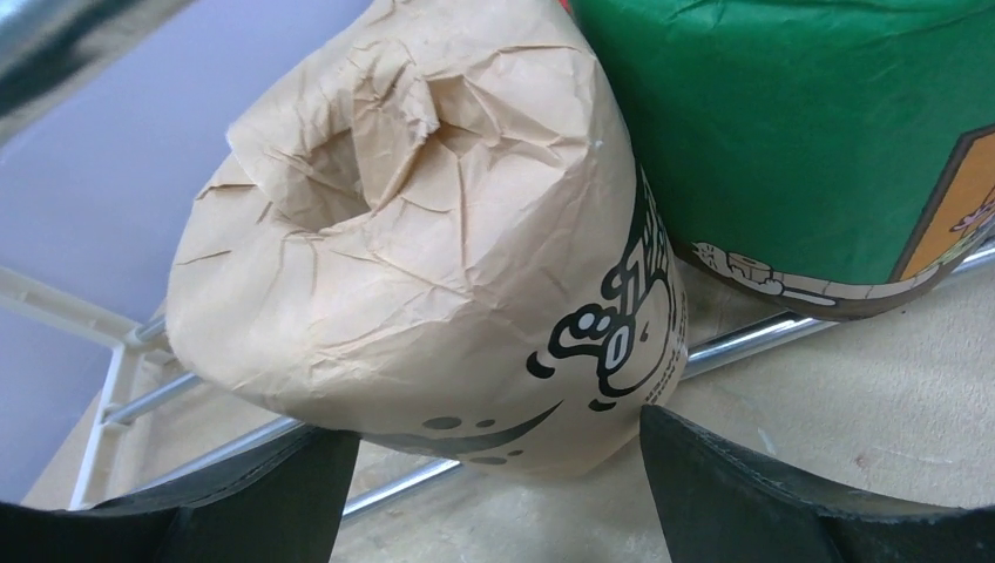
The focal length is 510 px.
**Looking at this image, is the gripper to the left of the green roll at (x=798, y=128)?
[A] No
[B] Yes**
B

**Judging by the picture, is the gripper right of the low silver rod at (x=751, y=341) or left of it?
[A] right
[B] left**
B

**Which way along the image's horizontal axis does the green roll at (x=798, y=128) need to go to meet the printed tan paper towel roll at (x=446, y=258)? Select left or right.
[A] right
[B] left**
B

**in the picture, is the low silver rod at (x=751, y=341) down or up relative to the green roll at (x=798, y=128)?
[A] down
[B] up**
A

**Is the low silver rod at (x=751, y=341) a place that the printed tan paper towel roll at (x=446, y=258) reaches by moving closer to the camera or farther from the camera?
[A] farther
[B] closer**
A

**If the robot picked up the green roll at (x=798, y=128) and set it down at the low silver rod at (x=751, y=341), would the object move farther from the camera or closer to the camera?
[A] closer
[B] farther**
B

